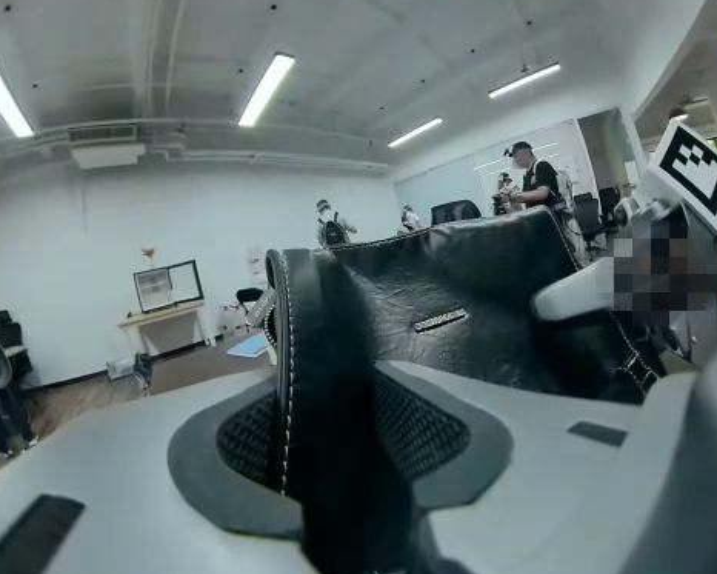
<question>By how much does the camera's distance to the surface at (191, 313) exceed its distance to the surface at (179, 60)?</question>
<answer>About 1.50 meters</answer>
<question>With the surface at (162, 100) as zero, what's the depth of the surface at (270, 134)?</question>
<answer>About 1.62 meters</answer>
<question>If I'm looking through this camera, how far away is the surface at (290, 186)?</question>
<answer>About 3.99 meters</answer>
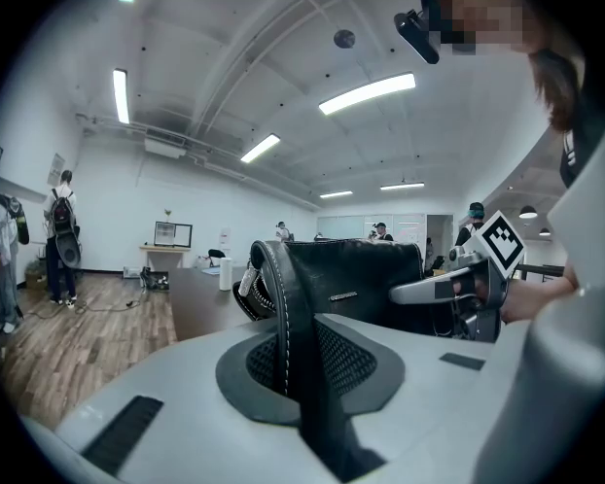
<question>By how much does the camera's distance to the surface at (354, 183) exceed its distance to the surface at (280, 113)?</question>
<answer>About 2.86 meters</answer>
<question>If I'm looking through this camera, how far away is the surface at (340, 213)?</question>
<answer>About 5.97 meters</answer>
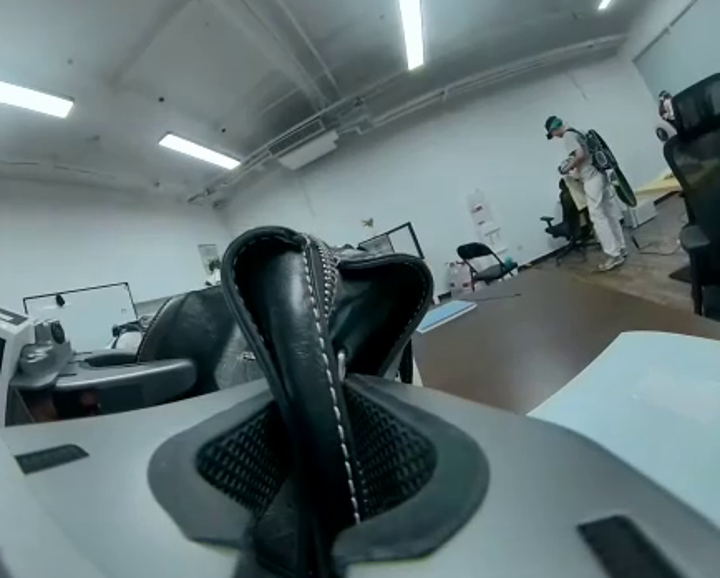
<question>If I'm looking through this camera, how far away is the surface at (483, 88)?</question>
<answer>About 3.00 meters</answer>
